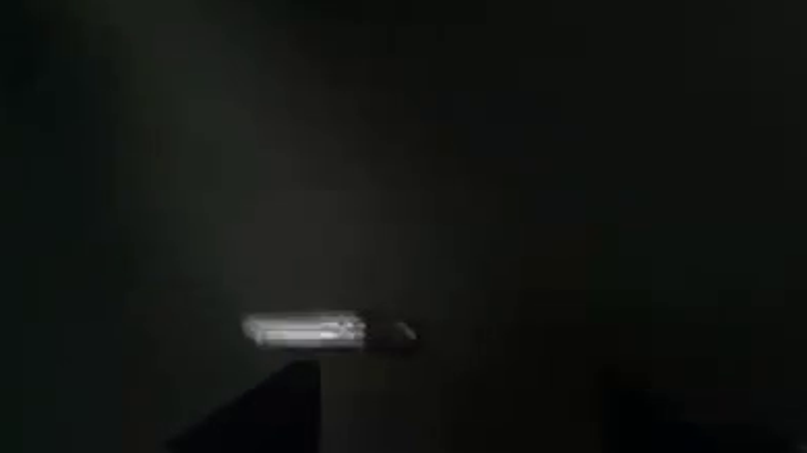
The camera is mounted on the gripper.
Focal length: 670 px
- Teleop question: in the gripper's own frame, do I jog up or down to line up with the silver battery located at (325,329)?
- Down
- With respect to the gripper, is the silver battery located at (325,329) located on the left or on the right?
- Left
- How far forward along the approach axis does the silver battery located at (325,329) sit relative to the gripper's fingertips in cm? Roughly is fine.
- Approximately 7 cm
